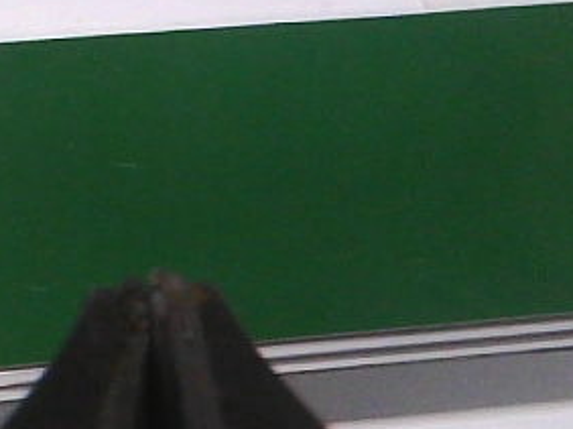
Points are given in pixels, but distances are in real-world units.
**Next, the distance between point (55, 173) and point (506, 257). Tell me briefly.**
They're about 0.164 meters apart.

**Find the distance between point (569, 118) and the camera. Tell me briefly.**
It's roughly 0.411 meters from the lens.

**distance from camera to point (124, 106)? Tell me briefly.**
The depth is 0.387 meters.

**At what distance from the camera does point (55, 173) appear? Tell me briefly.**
I'd say 0.364 meters.

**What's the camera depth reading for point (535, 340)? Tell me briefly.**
0.362 meters.

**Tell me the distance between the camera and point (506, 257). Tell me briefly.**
Somewhere near 0.368 meters.

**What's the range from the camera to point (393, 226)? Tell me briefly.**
About 0.369 meters from the camera.

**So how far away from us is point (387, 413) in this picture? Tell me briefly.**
It's 0.405 meters away.

